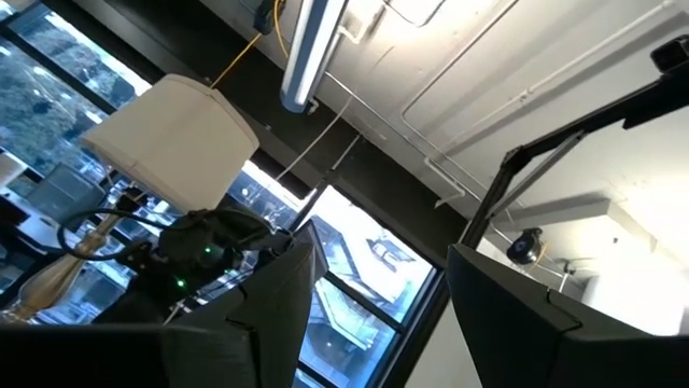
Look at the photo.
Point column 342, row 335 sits 11 ft from the camera.
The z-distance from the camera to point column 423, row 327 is 3 ft.
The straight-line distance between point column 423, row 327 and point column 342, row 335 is 9 ft.
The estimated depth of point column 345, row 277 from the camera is 12 ft.
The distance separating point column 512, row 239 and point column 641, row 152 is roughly 5 ft.
